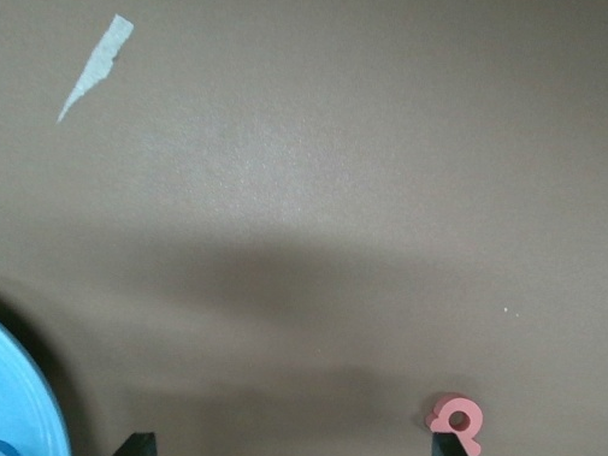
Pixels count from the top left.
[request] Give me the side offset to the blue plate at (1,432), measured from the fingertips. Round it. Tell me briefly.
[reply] About 14 cm to the left, I think.
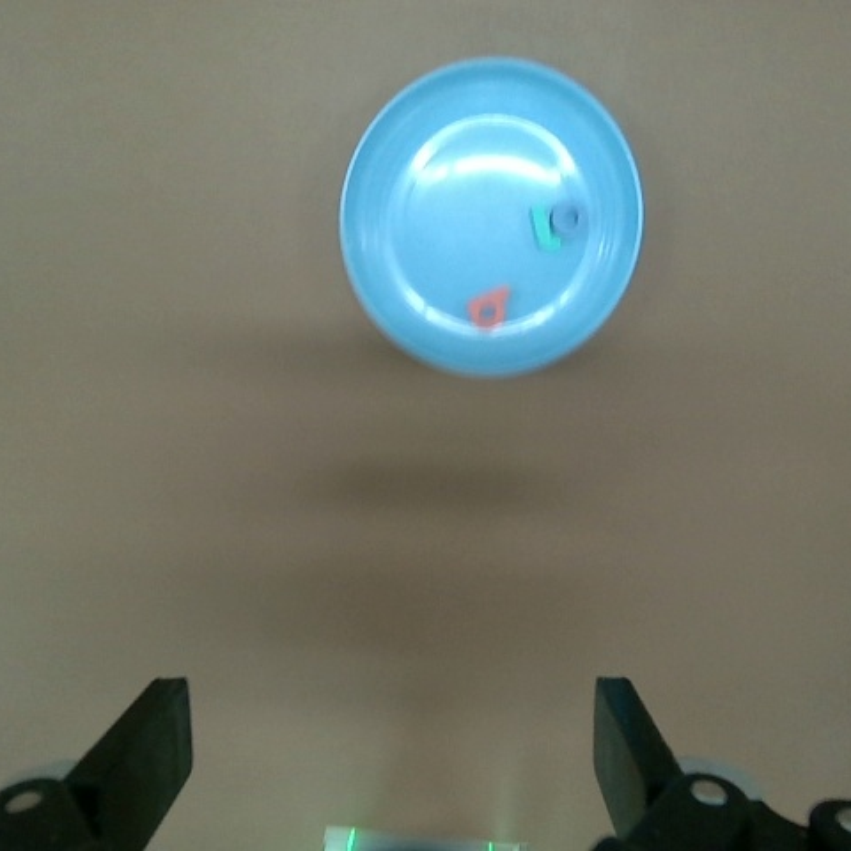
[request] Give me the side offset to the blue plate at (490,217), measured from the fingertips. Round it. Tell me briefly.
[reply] About 4 cm to the right, I think.
